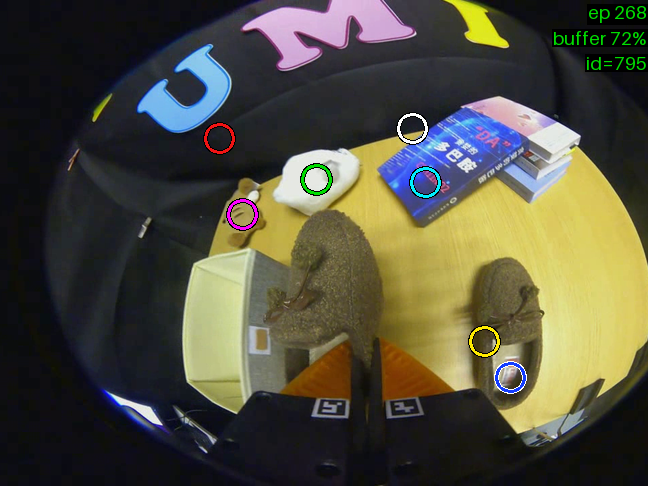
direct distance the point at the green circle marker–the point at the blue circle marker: 50.0 centimetres
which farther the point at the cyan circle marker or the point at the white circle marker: the point at the white circle marker
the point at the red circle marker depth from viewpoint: 60.3 centimetres
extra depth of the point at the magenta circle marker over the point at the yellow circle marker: 40.8 centimetres
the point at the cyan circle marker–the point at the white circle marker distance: 34.1 centimetres
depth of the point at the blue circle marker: 15.0 centimetres
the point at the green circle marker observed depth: 42.3 centimetres
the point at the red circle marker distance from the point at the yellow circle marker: 87.8 centimetres
